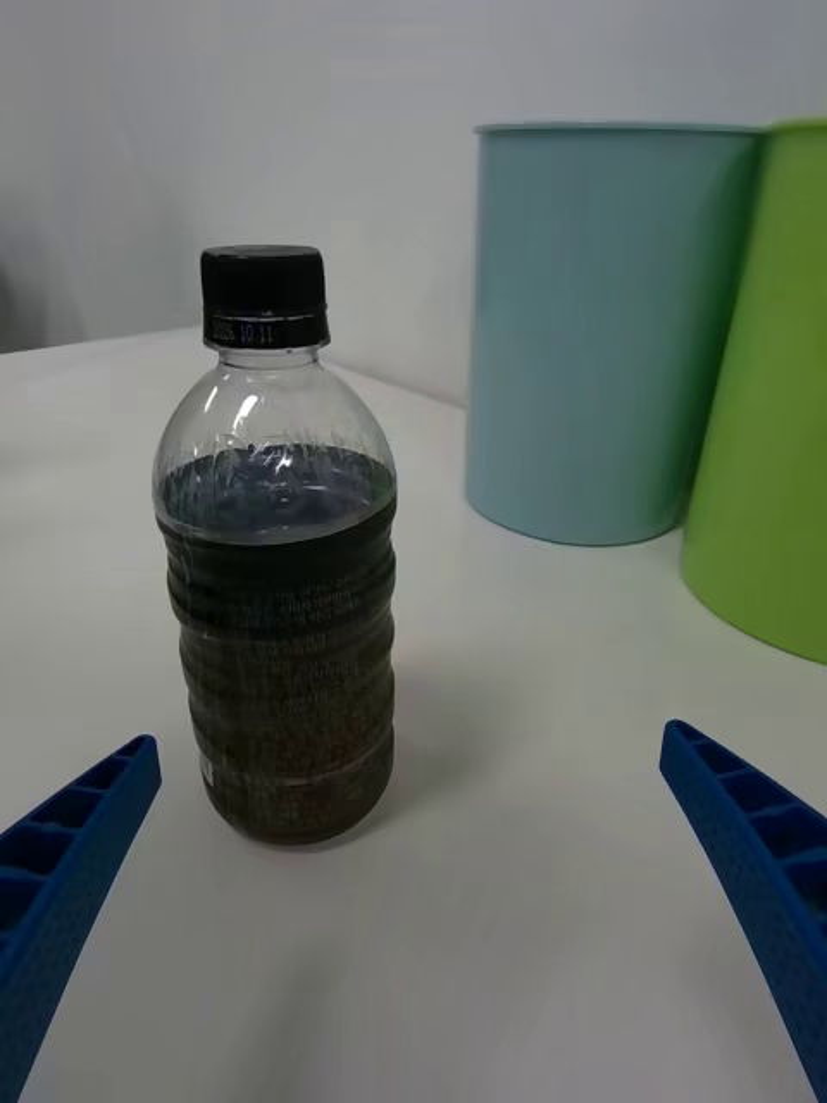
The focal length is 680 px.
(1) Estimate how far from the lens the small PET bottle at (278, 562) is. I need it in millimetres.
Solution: That's 171 mm.
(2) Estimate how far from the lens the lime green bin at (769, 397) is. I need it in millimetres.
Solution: That's 299 mm.
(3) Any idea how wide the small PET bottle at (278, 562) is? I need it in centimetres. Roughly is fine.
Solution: Around 6 cm, I'd say.
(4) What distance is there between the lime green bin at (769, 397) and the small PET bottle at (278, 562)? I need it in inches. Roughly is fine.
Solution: Roughly 10 in in a straight line.
